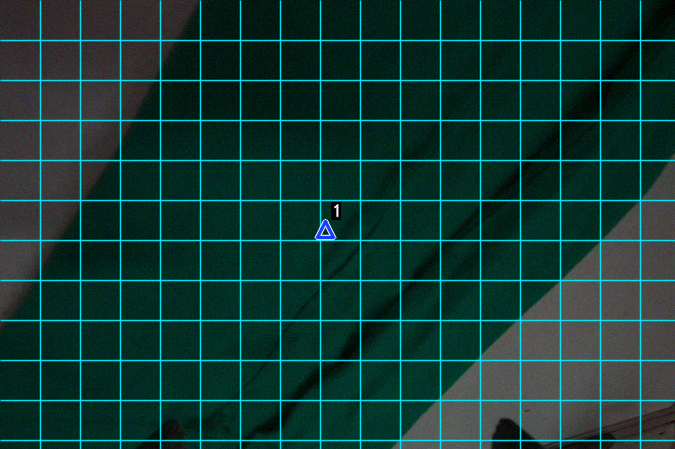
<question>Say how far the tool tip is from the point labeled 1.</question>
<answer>8.0 cm</answer>
